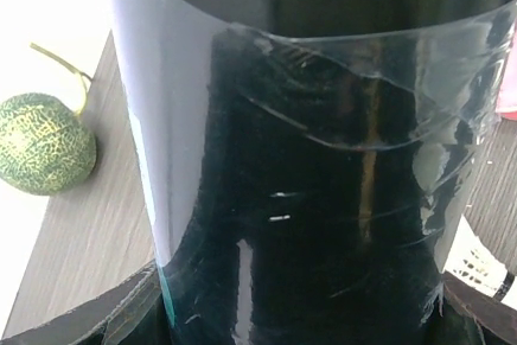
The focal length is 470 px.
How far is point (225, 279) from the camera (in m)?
0.08
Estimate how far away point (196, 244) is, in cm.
8.0
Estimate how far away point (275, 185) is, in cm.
6.8
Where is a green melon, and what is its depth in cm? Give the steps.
Position in the image: (38, 146)
Opposite edges: (4, 179), (72, 112)
Apparent span = √((72 - 4)² + (179 - 112)²) = 95 px
True span ≈ 10.5 cm
Depth = focal length · true span / apparent span = 470 · 10.5 / 95 = 51.9 cm
